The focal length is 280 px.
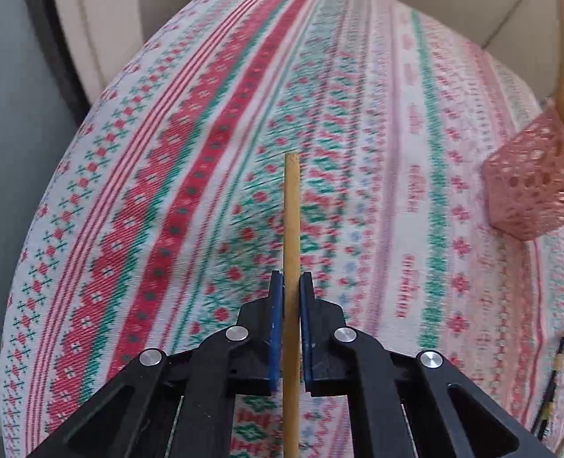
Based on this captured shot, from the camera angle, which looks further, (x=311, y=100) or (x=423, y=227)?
(x=311, y=100)

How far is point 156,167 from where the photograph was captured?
165 mm

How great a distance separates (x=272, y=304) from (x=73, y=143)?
189 millimetres

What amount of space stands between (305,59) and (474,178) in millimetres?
202

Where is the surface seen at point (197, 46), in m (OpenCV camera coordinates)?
(-0.080, -0.166, 0.205)

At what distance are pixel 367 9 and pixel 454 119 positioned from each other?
21.2 centimetres

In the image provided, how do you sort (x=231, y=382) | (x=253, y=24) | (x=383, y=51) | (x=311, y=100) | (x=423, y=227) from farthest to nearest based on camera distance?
(x=383, y=51)
(x=253, y=24)
(x=311, y=100)
(x=423, y=227)
(x=231, y=382)

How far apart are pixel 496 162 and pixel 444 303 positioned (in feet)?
0.48

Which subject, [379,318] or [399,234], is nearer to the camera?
[379,318]

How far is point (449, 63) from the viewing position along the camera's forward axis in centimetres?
28.7

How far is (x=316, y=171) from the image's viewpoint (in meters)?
0.19

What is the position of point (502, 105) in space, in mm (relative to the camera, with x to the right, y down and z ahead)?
(337, -185, 291)

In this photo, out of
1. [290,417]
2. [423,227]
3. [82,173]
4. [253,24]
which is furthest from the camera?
[253,24]

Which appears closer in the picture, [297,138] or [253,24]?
[297,138]

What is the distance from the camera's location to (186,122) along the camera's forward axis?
7.10 inches

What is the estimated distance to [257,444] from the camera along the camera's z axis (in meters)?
0.12

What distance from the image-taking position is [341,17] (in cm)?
26.8

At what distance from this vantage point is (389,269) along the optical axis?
0.17 meters

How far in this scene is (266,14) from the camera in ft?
0.79

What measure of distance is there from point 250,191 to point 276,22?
0.21 metres

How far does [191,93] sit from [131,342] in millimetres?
179

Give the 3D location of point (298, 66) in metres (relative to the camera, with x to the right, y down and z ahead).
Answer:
(0.014, -0.147, 0.220)

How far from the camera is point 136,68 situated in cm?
19.0
